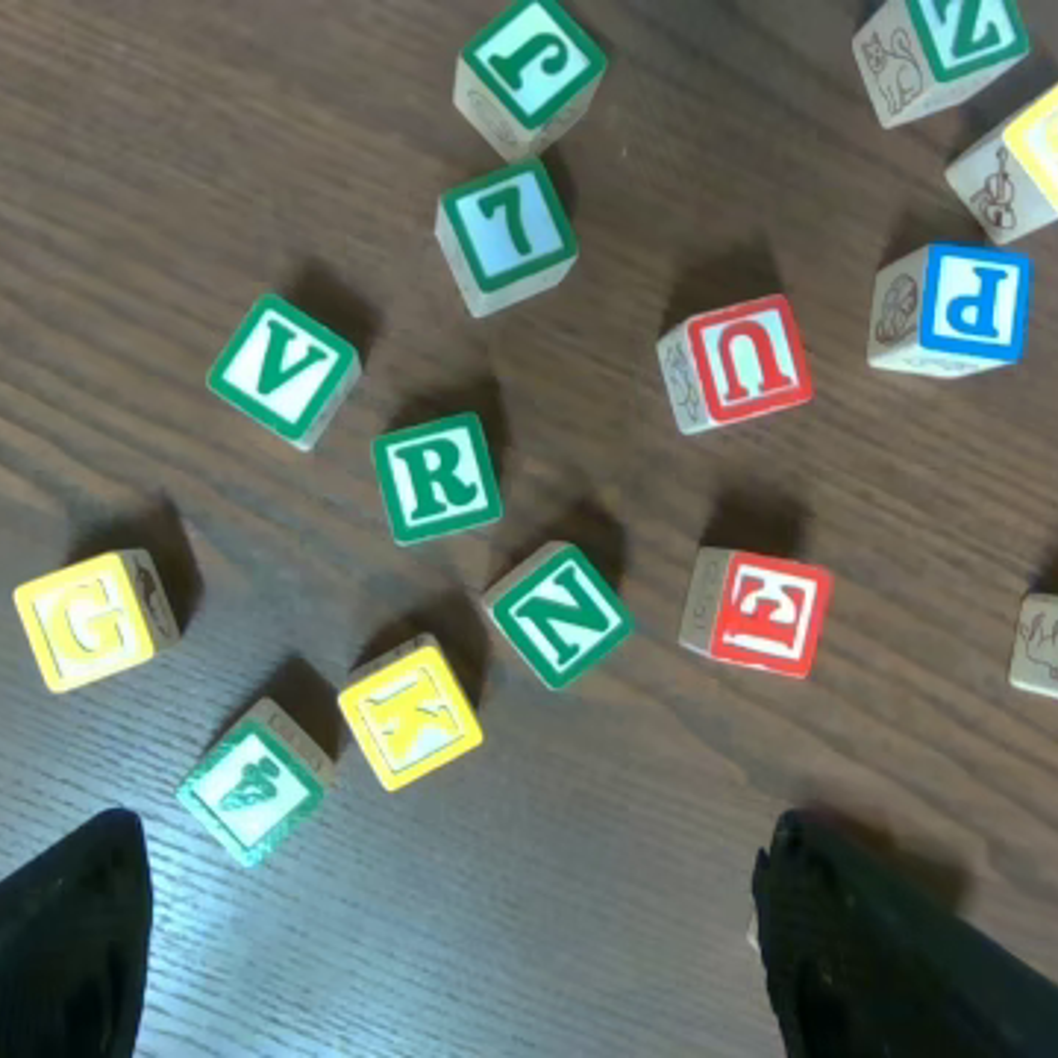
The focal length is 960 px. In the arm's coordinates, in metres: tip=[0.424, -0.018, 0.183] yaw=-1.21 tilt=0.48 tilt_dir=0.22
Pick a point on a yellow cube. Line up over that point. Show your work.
Yellow cube: pixel (404, 703)
Going straight down, the gripper lands at: (399, 668)
Error right in the image ~ 0.002 m
Error up in the image ~ -0.009 m
Image right, in the arm's axes = (cos(yaw), sin(yaw)) = (cos(-1.21), sin(-1.21)) = (0.353, -0.936)
Image up, in the arm's axes = (-sin(yaw), cos(yaw)) = (0.936, 0.353)
Move = error right * image right + error up * image up = 0.002 * (0.353, -0.936) + (-0.009) * (0.936, 0.353) = (-0.008, -0.005) m
New position = tip + move = (0.424, -0.018) + (-0.008, -0.005) = (0.416, -0.023) m
Length of the move = sqrt((-0.008)**2 + (-0.005)**2) = 0.009 m
Lined up to begin with (within 0.02 m)? 0.009 < 0.02, so yes
